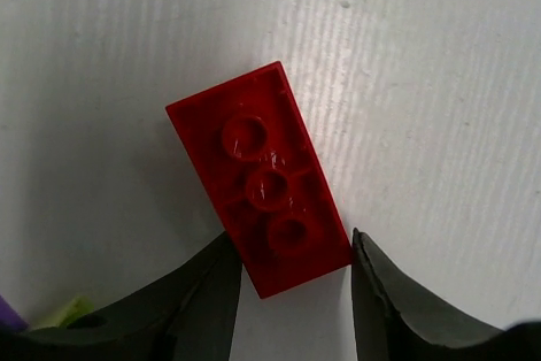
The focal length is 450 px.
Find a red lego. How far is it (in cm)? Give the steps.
Location: (260, 179)
Opposite edges: (222, 84), (303, 283)
Span in the image = √((303 − 222)² + (283 − 84)²) = 215 px
True span ≈ 6.2 cm
Distance = focal length × true span / span in the image = 450 × 6.2 / 215 = 13.0 cm
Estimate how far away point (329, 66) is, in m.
0.145
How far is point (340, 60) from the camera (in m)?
0.146
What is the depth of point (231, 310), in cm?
12.3
